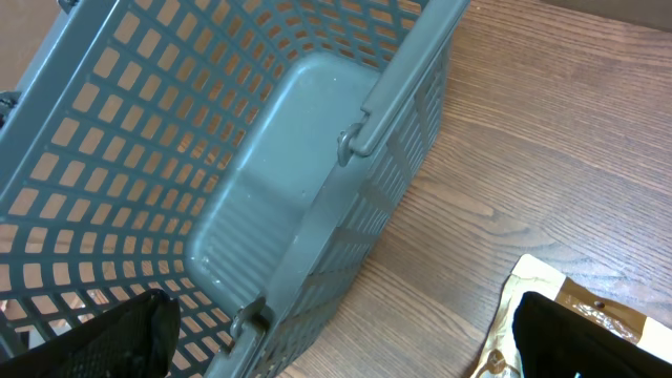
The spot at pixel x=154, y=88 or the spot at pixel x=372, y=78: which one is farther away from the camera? The spot at pixel x=372, y=78 is more distant.
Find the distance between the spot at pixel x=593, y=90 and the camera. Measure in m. It's roughly 0.371 meters from the lens.
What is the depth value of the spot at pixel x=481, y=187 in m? 0.390 meters.
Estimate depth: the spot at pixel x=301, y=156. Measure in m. Close to 0.457 meters.
